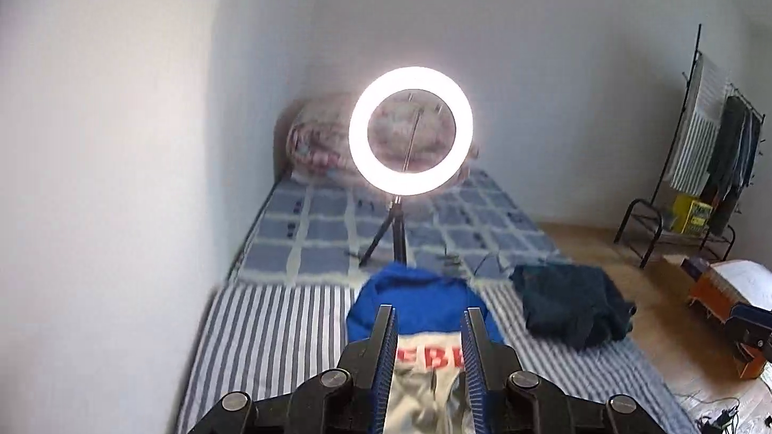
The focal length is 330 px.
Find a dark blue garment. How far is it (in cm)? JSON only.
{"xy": [430, 302], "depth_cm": 70.6}
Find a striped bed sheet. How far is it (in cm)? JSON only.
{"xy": [267, 338], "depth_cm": 53.5}
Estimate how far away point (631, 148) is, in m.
2.036
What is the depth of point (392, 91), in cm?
61.0
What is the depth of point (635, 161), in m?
2.104
